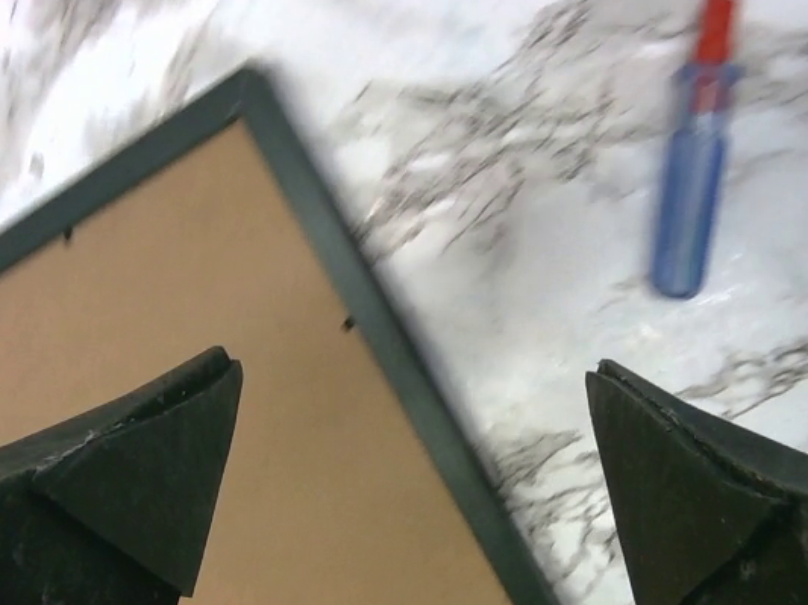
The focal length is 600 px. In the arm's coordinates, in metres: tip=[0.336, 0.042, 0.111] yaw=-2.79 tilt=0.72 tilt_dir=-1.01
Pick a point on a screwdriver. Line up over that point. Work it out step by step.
Screwdriver: pixel (695, 161)
Where the gripper would land: (465, 307)
Gap right in the picture: about 0.083 m
Gap up in the picture: about 0.056 m
Picture right, in the arm's axes = (cos(yaw), sin(yaw)) = (cos(-2.79), sin(-2.79)) = (-0.939, -0.344)
Picture up, in the arm's axes = (-sin(yaw), cos(yaw)) = (0.344, -0.939)
Move = gap right * picture right + gap up * picture up = 0.083 * (-0.939, -0.344) + 0.056 * (0.344, -0.939) = (-0.059, -0.081) m
New position = tip + move = (0.336, 0.042) + (-0.059, -0.081) = (0.277, -0.039) m
Length of the move = sqrt((-0.059)^2 + (-0.081)^2) = 0.100 m
Lined up before the move (within 0.02 m)? 0.100 >= 0.02, so no
